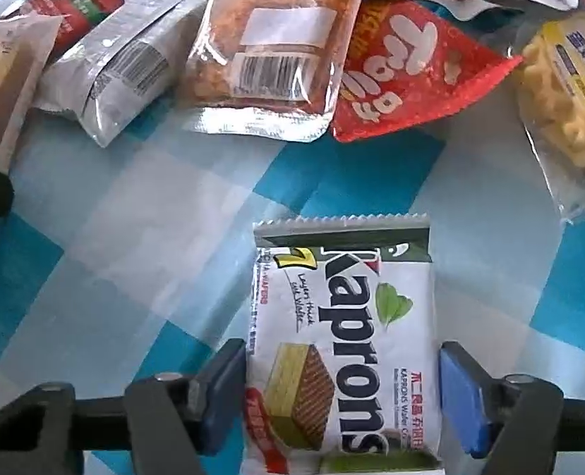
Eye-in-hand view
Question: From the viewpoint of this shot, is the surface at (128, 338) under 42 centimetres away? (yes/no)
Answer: yes

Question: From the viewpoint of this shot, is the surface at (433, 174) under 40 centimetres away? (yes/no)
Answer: yes

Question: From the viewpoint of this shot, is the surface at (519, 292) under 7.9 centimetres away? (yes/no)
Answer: no

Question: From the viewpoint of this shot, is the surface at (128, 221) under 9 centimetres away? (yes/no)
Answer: no

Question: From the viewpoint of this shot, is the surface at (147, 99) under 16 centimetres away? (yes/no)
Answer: no

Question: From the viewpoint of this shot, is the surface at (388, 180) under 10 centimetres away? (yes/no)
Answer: no

